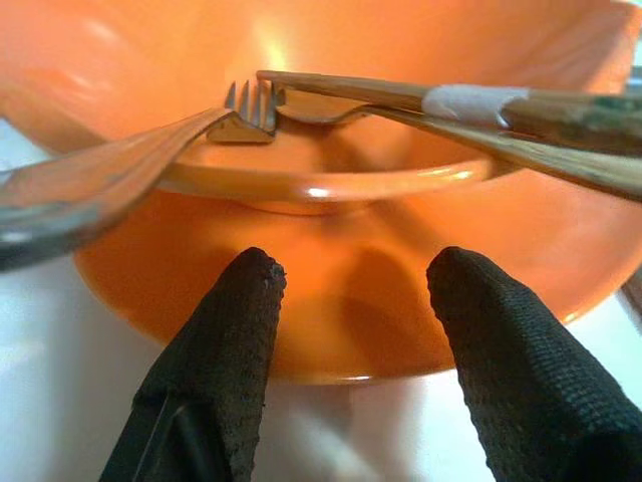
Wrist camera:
the point at (429, 355) or the point at (527, 450) nearer to camera Answer: the point at (527, 450)
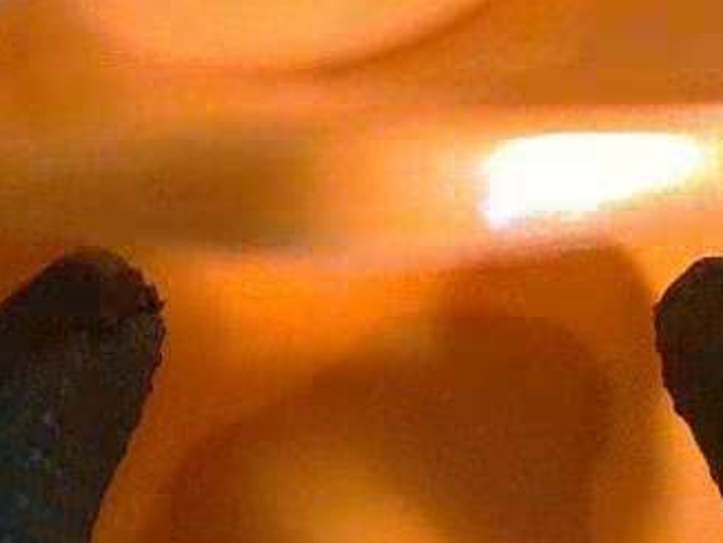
the point at (145, 501) or the point at (251, 25) nearer to camera Answer: the point at (145, 501)
